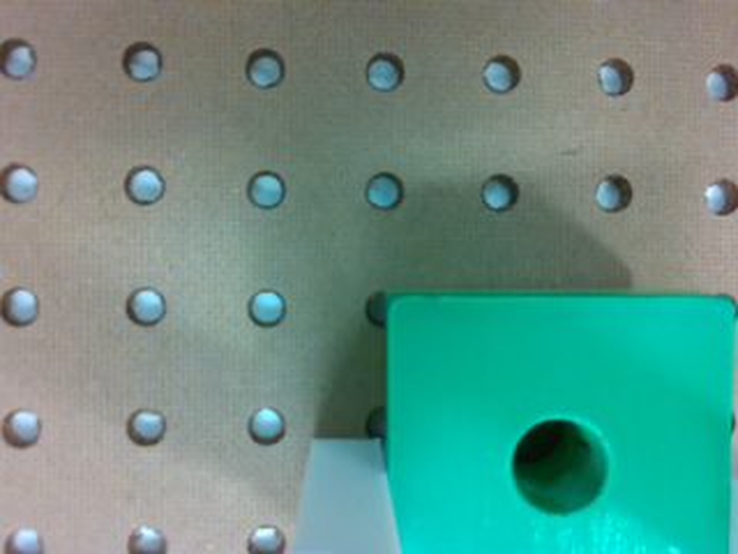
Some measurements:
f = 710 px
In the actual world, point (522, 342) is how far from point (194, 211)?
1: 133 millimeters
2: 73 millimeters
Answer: 2
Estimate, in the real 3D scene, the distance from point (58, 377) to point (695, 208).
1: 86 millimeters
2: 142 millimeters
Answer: 2
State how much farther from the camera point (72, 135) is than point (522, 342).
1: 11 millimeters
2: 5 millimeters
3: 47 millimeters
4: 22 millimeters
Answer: 4
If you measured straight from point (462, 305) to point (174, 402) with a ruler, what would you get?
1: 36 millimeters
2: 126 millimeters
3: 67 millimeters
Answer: 3
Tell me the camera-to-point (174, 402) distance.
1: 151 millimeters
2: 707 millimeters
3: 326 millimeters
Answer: 1
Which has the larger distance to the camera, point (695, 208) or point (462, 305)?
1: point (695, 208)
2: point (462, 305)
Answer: 1
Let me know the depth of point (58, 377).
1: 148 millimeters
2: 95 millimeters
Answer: 1
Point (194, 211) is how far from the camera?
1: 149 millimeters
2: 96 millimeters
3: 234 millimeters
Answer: 1
